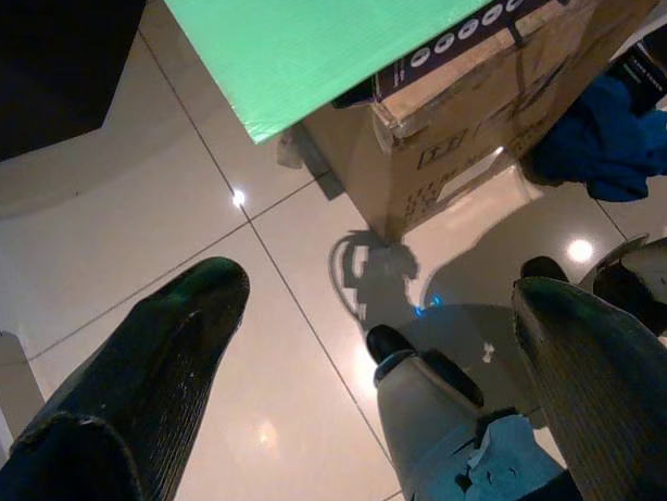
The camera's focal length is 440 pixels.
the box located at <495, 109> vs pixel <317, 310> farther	Pixel <317, 310>
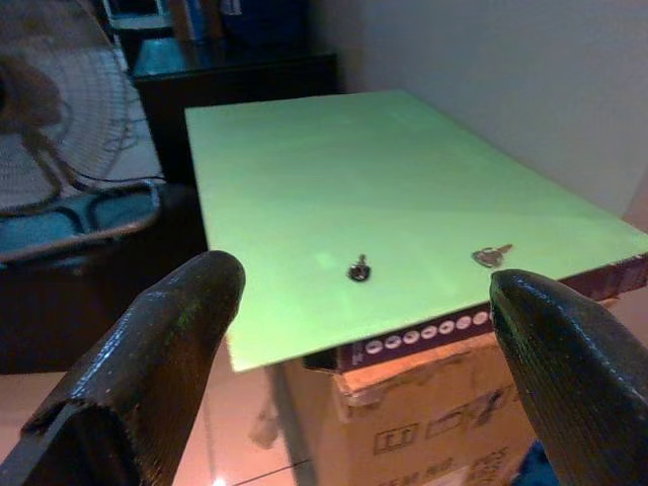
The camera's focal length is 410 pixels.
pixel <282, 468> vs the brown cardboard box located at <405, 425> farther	Pixel <282, 468>
